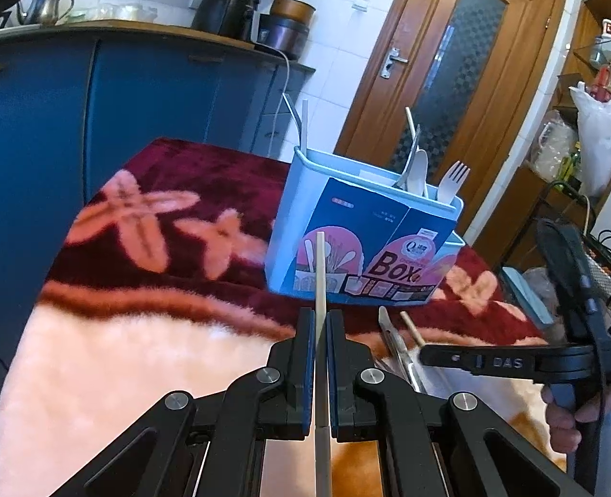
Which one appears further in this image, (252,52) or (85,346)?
(252,52)

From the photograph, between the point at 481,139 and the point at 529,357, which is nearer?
the point at 529,357

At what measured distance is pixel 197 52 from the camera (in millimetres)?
628

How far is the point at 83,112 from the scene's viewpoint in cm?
42.3

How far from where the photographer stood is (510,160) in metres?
1.24

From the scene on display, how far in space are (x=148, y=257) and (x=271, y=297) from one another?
0.388 feet

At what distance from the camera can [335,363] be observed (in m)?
0.08

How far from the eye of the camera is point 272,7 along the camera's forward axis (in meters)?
1.09

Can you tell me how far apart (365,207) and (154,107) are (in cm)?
66.8

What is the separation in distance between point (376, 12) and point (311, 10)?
1.100 ft

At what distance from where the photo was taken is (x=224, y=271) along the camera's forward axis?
26.0 cm

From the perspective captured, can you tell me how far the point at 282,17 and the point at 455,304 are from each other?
142.2 cm

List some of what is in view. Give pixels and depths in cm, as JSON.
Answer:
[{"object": "light blue utensil box", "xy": [363, 243], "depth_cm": 22.6}, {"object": "pale chopstick", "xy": [320, 277], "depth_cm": 14.3}, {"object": "blue kitchen counter", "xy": [90, 94], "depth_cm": 41.4}, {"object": "wooden door", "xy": [455, 94], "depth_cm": 121.7}]

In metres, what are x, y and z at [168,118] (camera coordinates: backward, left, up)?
(-0.685, 0.376, 0.345)

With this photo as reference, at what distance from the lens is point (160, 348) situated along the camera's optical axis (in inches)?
6.78

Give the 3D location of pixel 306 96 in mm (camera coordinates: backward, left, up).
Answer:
(-1467, 4, 825)

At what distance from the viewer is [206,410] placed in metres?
0.07

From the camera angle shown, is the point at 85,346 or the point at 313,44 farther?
the point at 313,44
